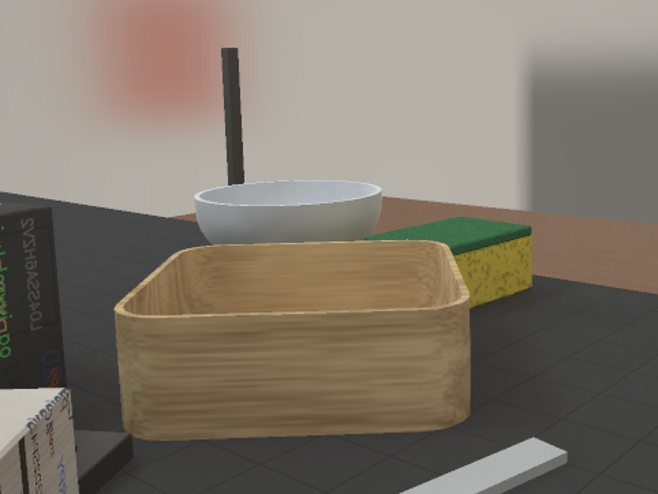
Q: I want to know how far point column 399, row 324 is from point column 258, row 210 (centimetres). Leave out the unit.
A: 24
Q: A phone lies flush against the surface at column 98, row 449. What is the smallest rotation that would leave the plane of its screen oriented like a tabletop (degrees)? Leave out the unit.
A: 1
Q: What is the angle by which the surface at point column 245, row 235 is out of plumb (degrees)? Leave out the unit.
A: 18
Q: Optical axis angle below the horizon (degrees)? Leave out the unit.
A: 12
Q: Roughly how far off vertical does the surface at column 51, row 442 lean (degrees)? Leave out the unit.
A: 0
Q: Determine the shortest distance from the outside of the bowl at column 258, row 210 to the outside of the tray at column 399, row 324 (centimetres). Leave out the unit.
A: 9
